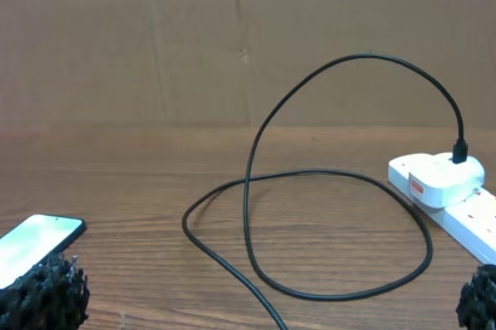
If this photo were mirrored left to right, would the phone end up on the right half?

yes

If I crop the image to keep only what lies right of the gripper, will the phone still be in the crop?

no

